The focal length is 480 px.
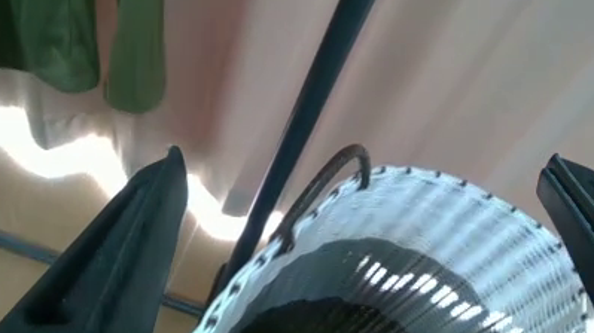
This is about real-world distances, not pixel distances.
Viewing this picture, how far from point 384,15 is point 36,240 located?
2.022 ft

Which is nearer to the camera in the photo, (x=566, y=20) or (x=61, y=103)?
(x=566, y=20)

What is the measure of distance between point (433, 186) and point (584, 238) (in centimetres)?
45.7

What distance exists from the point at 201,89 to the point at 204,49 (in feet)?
0.24

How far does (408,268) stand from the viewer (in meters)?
0.65

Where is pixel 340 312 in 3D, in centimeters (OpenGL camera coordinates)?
(6.6, -22.0, -71.0)

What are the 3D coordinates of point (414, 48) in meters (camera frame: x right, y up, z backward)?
(0.156, 0.155, -0.636)

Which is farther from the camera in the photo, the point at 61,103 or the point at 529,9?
the point at 61,103

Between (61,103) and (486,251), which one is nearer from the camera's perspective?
(486,251)

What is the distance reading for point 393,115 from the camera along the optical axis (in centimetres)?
72.4

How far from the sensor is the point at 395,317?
681 mm

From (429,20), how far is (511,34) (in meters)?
0.11

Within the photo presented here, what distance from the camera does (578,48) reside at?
0.59m

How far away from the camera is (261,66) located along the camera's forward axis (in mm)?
698

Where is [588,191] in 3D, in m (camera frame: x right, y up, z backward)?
(0.079, -0.007, -0.125)

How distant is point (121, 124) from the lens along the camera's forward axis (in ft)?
2.73

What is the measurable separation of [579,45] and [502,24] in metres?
0.10

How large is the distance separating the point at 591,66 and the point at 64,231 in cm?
80.9

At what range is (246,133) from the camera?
2.623ft

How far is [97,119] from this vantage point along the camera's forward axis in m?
0.83

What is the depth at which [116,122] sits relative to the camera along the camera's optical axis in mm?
836
